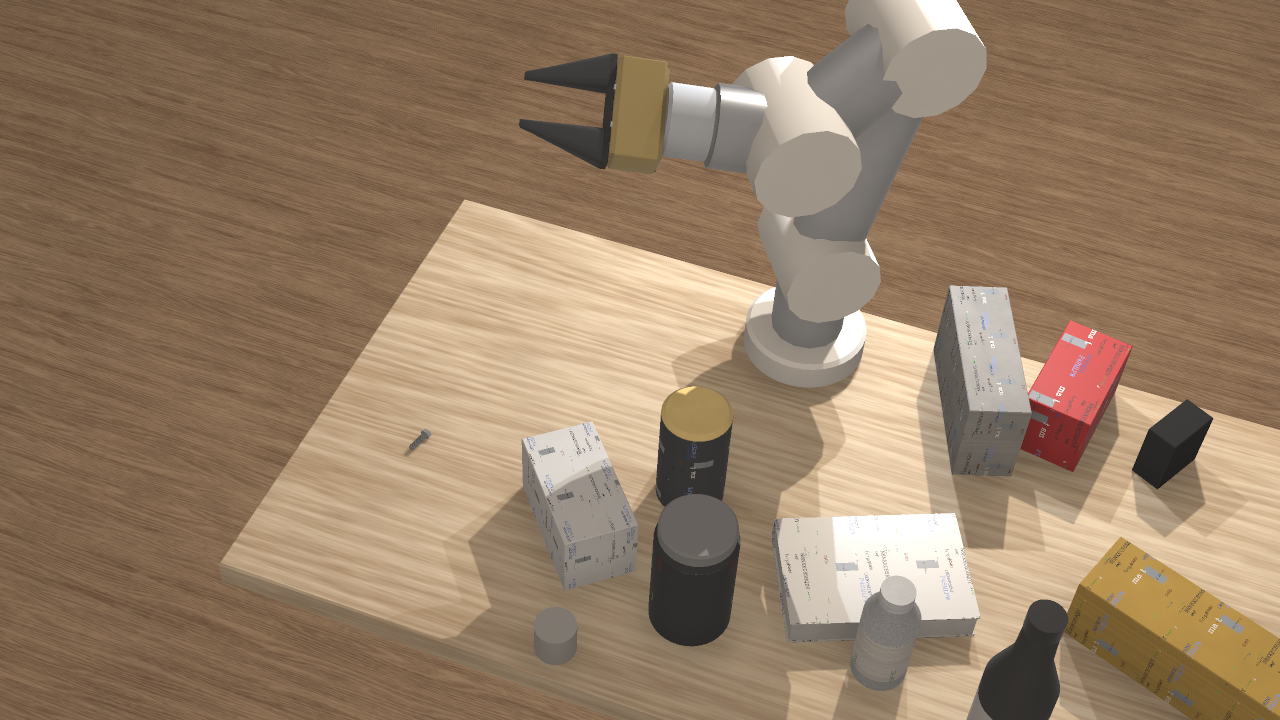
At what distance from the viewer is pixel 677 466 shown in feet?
4.90

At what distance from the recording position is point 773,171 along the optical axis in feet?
4.47

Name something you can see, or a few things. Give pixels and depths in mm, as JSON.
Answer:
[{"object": "cylinder", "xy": [555, 635], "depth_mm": 1413}, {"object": "can", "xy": [693, 444], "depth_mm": 1463}]

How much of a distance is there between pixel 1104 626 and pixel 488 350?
0.67m

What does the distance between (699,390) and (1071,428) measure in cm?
37.0

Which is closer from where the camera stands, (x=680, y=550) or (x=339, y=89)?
(x=680, y=550)

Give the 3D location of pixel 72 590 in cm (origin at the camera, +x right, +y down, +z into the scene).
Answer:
(-78.6, 31.9, 224.8)

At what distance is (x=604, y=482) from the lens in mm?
1481

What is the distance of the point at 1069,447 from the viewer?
1582 millimetres

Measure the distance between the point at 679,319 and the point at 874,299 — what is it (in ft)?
3.37

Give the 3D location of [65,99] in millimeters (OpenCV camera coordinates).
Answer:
(-1049, -475, 2962)

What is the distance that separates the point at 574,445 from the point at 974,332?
0.41 meters

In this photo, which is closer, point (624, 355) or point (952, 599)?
point (952, 599)

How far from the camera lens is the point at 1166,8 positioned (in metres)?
3.28

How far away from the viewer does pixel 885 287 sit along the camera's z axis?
271.1cm

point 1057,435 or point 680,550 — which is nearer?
point 680,550

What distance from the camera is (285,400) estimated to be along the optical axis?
249.5 centimetres

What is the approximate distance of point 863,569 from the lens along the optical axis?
1.48 meters
